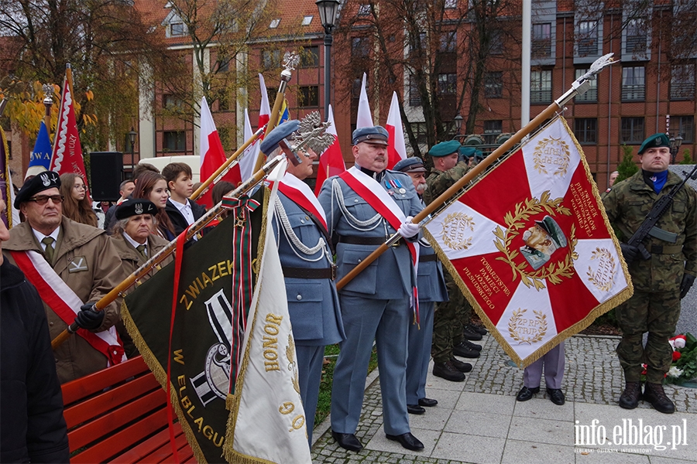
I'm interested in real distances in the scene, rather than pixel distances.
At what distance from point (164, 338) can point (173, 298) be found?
206mm

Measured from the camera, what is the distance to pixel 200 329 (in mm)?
2703

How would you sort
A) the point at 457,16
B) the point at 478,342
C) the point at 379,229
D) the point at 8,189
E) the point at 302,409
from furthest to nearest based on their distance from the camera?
the point at 457,16, the point at 478,342, the point at 8,189, the point at 379,229, the point at 302,409

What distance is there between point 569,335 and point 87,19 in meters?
18.9

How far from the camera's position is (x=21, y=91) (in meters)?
9.23

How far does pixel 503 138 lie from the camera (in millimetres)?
8367

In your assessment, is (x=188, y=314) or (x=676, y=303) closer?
(x=188, y=314)

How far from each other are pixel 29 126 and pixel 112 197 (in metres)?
2.54

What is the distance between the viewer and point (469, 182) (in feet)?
14.0

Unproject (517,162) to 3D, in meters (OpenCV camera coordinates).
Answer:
(1.16, -0.48, 4.20)

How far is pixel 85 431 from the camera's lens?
2717 millimetres

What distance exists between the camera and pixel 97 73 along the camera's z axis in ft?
62.8

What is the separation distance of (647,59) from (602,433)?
33.3 metres

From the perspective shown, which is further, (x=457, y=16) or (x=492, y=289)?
(x=457, y=16)

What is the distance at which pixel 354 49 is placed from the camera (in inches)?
898

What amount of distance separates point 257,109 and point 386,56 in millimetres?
13684

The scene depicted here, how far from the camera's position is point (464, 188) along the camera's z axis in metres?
4.36

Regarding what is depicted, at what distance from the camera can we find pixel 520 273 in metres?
4.27

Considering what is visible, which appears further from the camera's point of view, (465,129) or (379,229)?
(465,129)

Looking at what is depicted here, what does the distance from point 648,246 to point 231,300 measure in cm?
376

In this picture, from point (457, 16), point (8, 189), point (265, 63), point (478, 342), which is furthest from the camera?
point (265, 63)

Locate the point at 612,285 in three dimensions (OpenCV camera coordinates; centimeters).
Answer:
(183, 37, 422)

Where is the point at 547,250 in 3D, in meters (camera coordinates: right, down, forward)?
(1.39, 0.13, 4.27)
